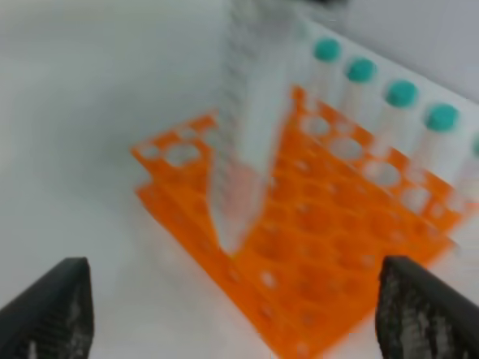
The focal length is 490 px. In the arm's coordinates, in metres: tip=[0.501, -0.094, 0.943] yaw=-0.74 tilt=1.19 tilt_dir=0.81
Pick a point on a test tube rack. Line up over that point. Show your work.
Test tube rack: at (325, 249)
Spot straight below the gripper: below the image
Error right in the image: about 0.076 m
Error up in the image: about 0.130 m
Image right, in the arm's axes = (cos(yaw), sin(yaw)) = (cos(-0.74), sin(-0.74)) = (0.738, -0.674)
Image up, in the arm's axes = (-sin(yaw), cos(yaw)) = (0.674, 0.738)
Move = error right * image right + error up * image up = 0.076 * (0.738, -0.674) + 0.130 * (0.674, 0.738) = (0.144, 0.045) m
New position = tip + move = (0.501, -0.094) + (0.144, 0.045) = (0.645, -0.049) m
Length of the move = sqrt(0.144^2 + 0.045^2) = 0.151 m
Lined up to begin with (within 0.02 m)? 0.151 >= 0.02, so no
